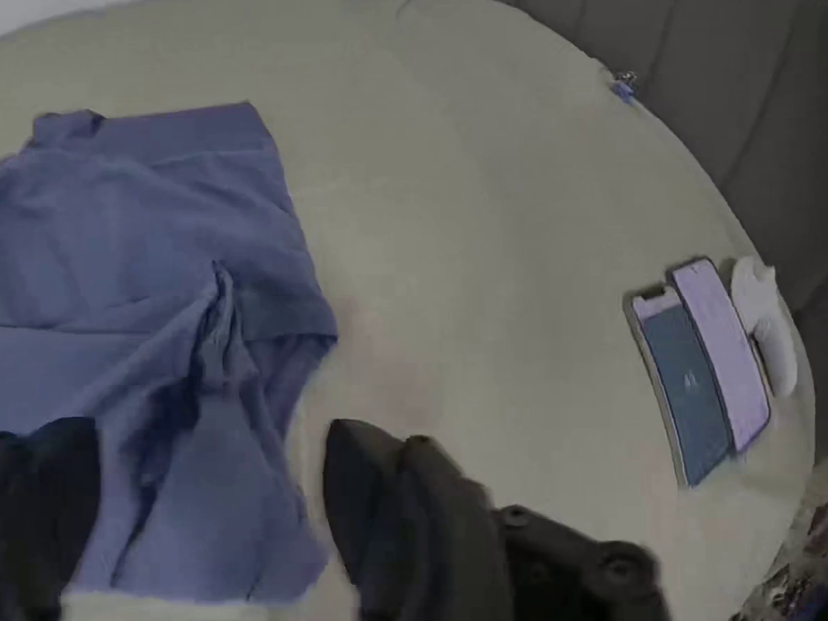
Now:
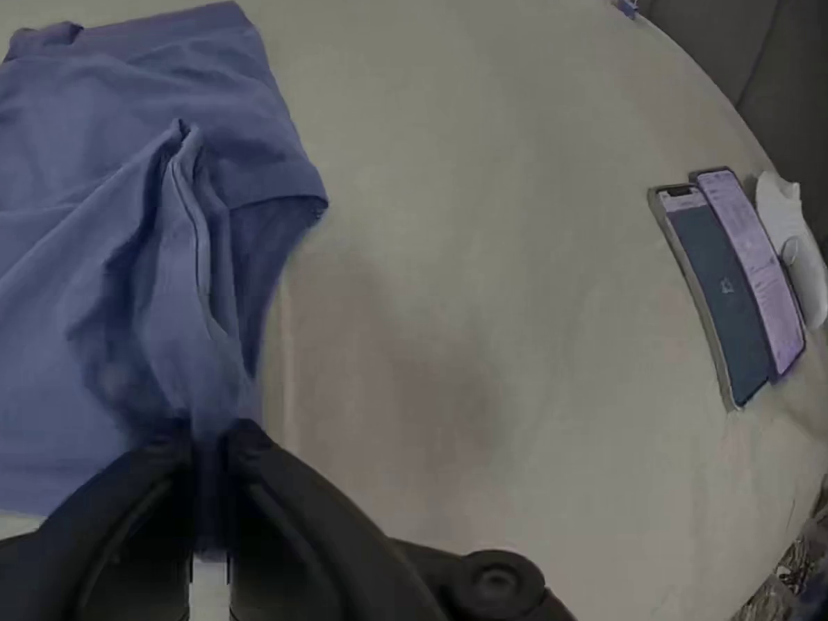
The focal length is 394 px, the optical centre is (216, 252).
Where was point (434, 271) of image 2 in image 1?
[420, 381]
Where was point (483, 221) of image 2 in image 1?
[462, 335]
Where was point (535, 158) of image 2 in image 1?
[513, 270]
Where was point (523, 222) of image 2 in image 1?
[496, 333]
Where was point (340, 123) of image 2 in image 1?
[348, 244]
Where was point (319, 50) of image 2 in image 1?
[330, 161]
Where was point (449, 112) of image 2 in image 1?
[442, 229]
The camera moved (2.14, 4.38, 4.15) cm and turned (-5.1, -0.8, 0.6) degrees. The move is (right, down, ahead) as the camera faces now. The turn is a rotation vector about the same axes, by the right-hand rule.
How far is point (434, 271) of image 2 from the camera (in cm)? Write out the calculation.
Match in image 1: (420, 381)
Lens distortion: too large to triangulate
Estimated depth: about 15.2 cm
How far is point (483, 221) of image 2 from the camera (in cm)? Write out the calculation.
Match in image 1: (462, 335)
Lens distortion: too large to triangulate
Estimated depth: about 15.8 cm
